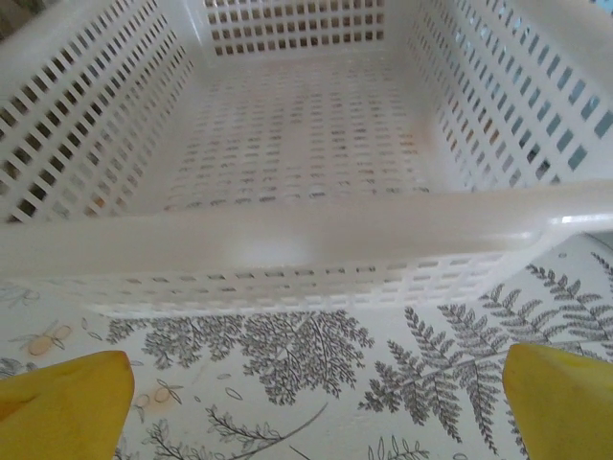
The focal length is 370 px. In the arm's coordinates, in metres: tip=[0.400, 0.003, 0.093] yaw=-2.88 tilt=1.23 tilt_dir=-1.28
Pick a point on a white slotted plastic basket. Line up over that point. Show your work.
White slotted plastic basket: pixel (287, 231)
Going straight down, the gripper lands at: (334, 449)
Error right in the picture: about -0.004 m
Error up in the picture: about 0.023 m
Picture right, in the arm's axes = (cos(yaw), sin(yaw)) = (cos(-2.88), sin(-2.88)) = (-0.966, -0.259)
Picture up, in the arm's axes = (-sin(yaw), cos(yaw)) = (0.259, -0.966)
Move = error right * picture right + error up * picture up = -0.004 * (-0.966, -0.259) + 0.023 * (0.259, -0.966) = (0.010, -0.021) m
Target = tip + move = (0.400, 0.003) + (0.010, -0.021) = (0.410, -0.018) m
Length of the move = sqrt(0.010^2 + (-0.021)^2) = 0.023 m
Already lined up (within 0.02 m)? 0.023 >= 0.02, so no
